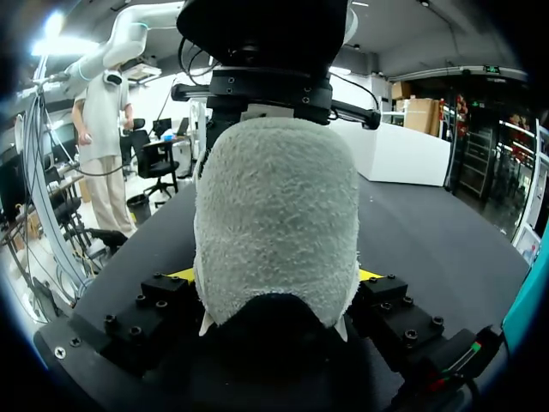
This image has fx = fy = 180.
whats closer to the camera point (401,190) or point (316,238)
Point (316,238) is nearer the lens.

From the camera, how far is point (168,109), in cm?
Maybe 376.8 cm.

Estimate the depth separation of point (411,275) relative to point (245,63). (Unit: cm)
Roughly 4.5 cm.

